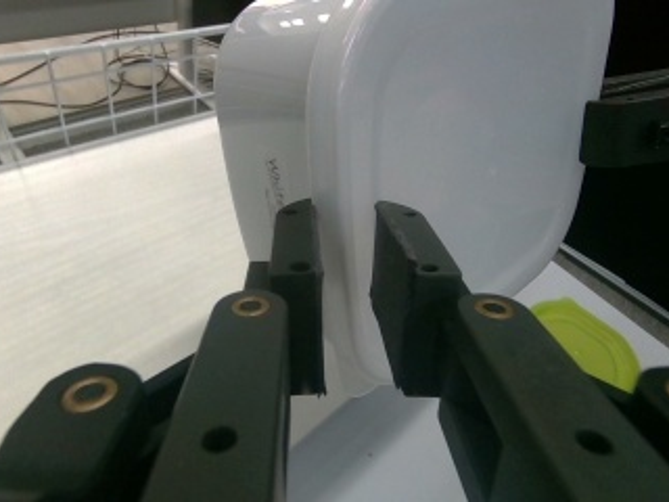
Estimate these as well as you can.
What's the range from the camera to the surface at (626, 400)?
1: 3.1 centimeters
2: 13.6 centimeters
3: 6.5 centimeters
4: 1.5 centimeters
-> 3: 6.5 centimeters
Taking depth into account, what's the distance between the surface at (396, 164) and the surface at (429, 279)?
1: 4.0 centimeters
2: 8.5 centimeters
3: 5.8 centimeters
4: 2.7 centimeters
-> 3: 5.8 centimeters
Of the surface at (429, 279) and the surface at (97, 379), which lies nearer to the camera?
1: the surface at (97, 379)
2: the surface at (429, 279)
-> 1: the surface at (97, 379)
From the camera, how far is the surface at (396, 164)?
1: 6.3 centimeters
2: 13.1 centimeters
3: 1.4 centimeters
4: 3.0 centimeters
-> 2: 13.1 centimeters
I'd like to know how much farther the surface at (297, 406) is than the surface at (366, 180) from where the camera is.
1: 23.5 centimeters
2: 16.4 centimeters
3: 33.7 centimeters
-> 1: 23.5 centimeters
The surface at (419, 120) is how far from the camera?
1: 28.9 centimeters
2: 6.1 centimeters
3: 13.3 centimeters
-> 3: 13.3 centimeters
